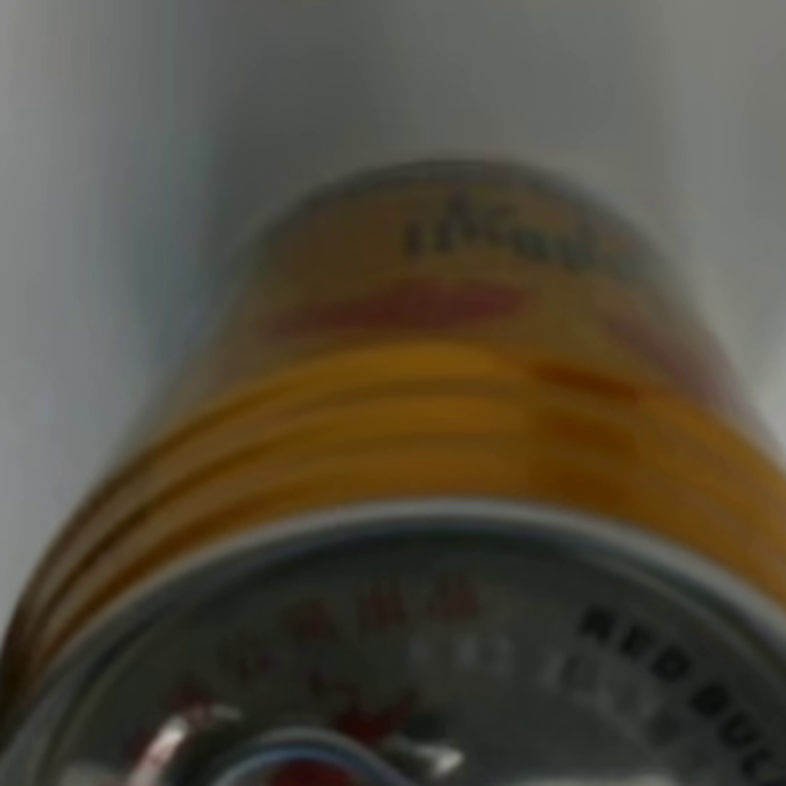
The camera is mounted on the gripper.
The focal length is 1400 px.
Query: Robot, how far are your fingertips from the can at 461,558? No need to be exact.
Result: Approx. 3 cm
